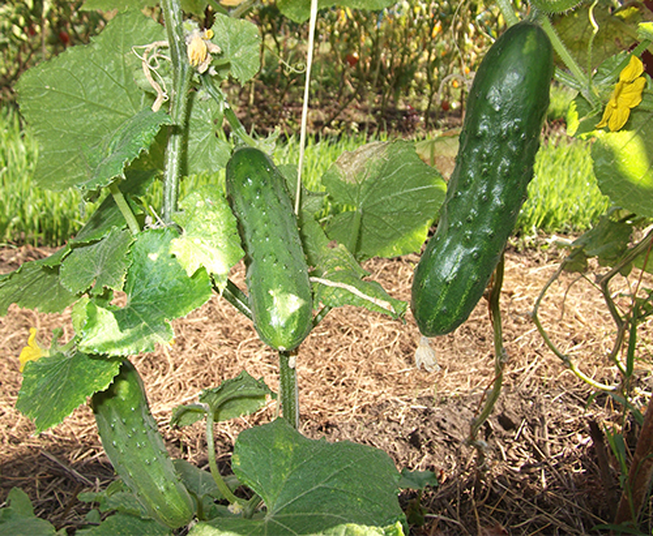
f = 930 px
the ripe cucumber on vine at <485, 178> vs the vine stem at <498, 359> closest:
the ripe cucumber on vine
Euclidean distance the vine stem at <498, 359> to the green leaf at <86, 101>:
295 millimetres
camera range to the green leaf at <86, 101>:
506 millimetres
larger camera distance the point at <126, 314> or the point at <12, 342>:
the point at <12, 342>
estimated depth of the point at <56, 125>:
506 millimetres
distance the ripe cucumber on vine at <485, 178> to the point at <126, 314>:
183 millimetres
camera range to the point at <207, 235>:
438 millimetres
